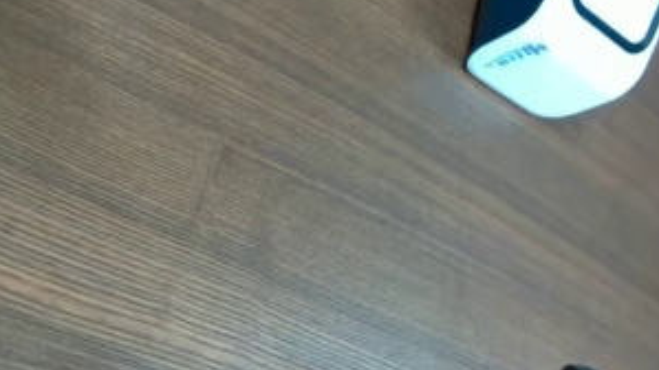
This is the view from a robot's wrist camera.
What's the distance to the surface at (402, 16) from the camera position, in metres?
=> 0.413 metres
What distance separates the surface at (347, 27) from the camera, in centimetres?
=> 38.5 centimetres
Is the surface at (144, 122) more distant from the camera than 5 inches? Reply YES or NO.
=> YES
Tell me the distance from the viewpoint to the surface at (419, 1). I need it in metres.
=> 0.423 metres
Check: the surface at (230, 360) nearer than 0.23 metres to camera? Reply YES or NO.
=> NO
